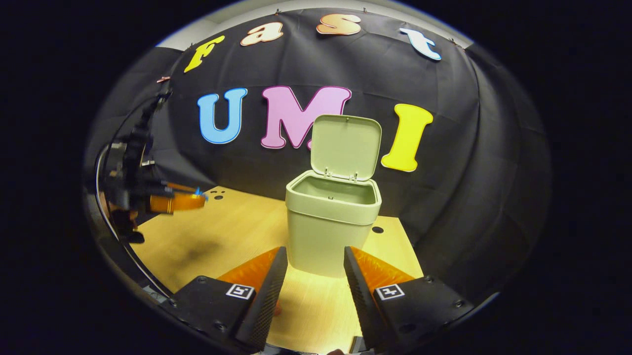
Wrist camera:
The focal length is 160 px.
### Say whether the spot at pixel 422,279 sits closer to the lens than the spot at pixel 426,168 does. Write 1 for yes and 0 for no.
1

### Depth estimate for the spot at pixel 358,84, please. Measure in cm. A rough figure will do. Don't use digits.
Forty-five centimetres

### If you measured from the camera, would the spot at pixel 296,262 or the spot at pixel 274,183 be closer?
The spot at pixel 296,262

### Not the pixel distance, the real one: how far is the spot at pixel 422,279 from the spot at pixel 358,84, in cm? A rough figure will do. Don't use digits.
Sixty-one centimetres

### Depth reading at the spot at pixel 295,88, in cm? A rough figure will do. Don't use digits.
Forty-nine centimetres

